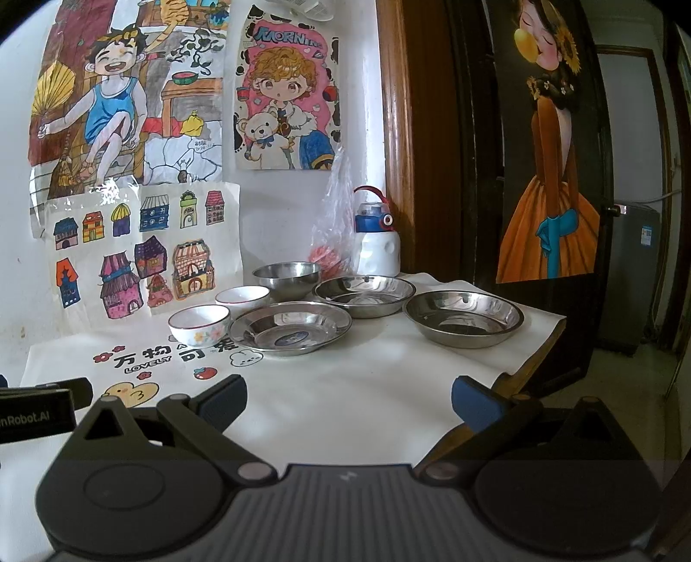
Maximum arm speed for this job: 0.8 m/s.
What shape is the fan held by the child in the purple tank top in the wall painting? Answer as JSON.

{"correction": "The child's tank top is blue, not purple.", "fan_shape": "a rounded hand fan"}

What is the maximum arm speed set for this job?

The maximum arm speed is set to 0.8 m/s.

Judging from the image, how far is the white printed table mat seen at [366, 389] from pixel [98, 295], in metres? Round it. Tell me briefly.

Straight line: 0.48 m.

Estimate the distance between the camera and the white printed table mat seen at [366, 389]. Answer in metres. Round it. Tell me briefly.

About 0.30 m.

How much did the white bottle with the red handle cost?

The photo can't show what the bottle cost, so I can't tell.

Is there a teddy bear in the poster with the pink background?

Yes, a white one.

